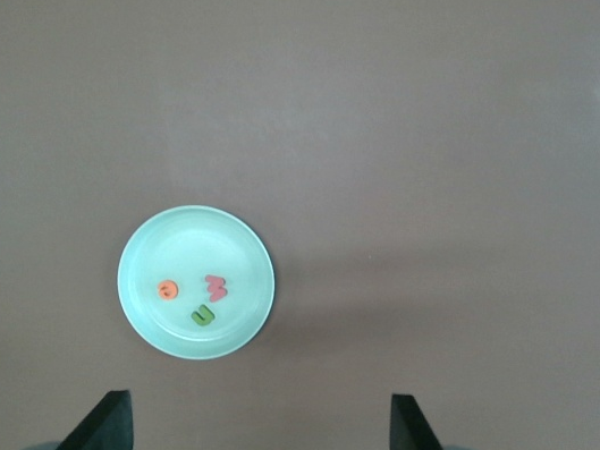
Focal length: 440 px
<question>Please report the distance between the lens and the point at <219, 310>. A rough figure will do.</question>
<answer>0.57 m</answer>
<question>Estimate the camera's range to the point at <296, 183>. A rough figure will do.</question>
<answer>0.56 m</answer>
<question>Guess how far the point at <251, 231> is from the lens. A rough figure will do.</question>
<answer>0.55 m</answer>
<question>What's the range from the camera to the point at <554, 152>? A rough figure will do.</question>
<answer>0.56 m</answer>
